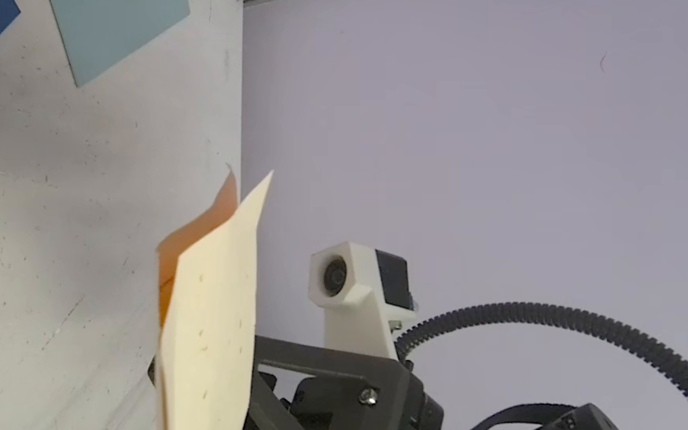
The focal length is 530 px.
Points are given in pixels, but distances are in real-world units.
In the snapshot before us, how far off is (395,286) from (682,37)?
20.46 inches

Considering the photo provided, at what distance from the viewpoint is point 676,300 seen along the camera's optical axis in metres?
0.652

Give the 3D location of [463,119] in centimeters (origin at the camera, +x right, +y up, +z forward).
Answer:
(12.5, 10.1, 70.7)

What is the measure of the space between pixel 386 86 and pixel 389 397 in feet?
1.795

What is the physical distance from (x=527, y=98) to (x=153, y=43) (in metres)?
0.429

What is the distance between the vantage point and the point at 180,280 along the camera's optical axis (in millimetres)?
105

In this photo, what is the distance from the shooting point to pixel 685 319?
649mm

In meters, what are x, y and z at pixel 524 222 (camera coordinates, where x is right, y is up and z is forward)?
(0.184, -0.013, 0.681)

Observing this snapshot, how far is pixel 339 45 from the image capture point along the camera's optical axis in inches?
29.18

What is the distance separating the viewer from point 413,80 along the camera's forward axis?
72.1 cm

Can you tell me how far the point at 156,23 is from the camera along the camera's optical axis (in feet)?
1.522

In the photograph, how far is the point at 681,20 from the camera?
0.690 m

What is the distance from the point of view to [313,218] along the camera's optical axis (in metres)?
0.717

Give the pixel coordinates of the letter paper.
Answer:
(210, 376)

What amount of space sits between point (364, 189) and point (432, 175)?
0.252 ft
